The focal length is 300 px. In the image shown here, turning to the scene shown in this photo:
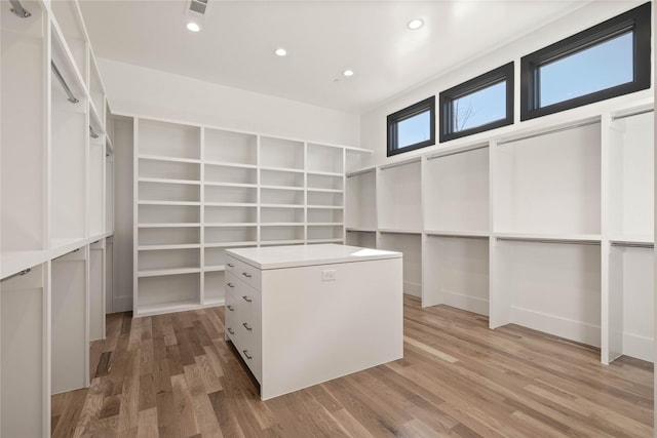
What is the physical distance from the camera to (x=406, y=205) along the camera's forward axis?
4.18 meters

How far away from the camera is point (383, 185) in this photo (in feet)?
13.9

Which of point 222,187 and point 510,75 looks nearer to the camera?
point 510,75

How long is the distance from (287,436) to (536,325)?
2.54 metres

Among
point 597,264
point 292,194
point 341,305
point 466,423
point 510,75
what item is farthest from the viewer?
point 292,194

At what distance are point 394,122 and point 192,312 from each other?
12.4 ft

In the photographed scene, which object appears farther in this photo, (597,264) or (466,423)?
(597,264)

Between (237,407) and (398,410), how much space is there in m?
0.86

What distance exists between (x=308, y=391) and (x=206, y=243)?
91.7 inches

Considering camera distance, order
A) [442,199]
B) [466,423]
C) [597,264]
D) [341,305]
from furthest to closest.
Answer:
[442,199] > [597,264] > [341,305] > [466,423]

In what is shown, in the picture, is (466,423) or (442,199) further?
(442,199)

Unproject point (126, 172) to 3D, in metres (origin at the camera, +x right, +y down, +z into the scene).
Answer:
(-2.35, -0.54, 3.52)

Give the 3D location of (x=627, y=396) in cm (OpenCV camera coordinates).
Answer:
(169, 100, 170)

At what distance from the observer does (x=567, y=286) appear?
2.60 m

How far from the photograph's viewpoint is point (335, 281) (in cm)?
192

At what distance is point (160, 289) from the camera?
358cm

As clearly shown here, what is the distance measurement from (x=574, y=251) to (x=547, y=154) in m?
0.88

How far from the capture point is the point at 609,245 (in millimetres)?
2070

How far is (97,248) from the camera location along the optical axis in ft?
8.34

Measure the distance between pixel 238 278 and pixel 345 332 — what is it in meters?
0.83

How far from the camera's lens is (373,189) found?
15.8 ft

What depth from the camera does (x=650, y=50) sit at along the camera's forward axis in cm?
215

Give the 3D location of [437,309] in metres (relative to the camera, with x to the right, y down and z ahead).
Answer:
(1.25, 1.03, 3.44)
